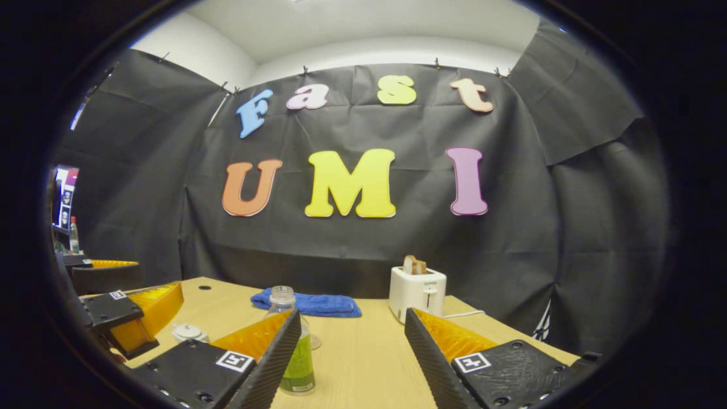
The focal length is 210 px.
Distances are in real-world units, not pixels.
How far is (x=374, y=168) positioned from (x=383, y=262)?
1.390ft

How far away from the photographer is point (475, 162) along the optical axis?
0.77 m

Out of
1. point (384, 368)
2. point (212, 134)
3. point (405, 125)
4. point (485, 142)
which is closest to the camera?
point (384, 368)

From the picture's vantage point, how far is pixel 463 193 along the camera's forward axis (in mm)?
740

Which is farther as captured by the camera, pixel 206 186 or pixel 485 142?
pixel 206 186

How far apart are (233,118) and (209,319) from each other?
4.347 feet

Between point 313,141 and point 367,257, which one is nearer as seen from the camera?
point 367,257

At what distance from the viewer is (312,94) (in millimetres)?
1049

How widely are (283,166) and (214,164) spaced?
0.50 metres

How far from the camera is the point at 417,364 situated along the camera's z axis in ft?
0.94

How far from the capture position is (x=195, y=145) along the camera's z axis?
0.98m

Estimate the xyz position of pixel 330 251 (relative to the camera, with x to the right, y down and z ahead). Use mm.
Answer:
(-125, 202, 765)

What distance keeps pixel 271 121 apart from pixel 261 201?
0.55 meters

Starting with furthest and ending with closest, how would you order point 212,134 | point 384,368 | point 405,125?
point 212,134
point 405,125
point 384,368

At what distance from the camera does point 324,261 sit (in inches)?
29.61

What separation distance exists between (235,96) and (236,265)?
1.42 meters

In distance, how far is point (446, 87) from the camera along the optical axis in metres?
0.97

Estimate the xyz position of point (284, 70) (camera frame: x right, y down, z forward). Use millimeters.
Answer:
(-628, -1274, 1285)

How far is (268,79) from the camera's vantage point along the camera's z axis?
49.59 inches

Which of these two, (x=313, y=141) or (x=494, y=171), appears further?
(x=313, y=141)

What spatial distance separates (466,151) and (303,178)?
0.71m

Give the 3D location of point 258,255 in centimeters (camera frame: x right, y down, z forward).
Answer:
(-44.8, 23.9, 78.0)

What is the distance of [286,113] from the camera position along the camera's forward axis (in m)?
1.01
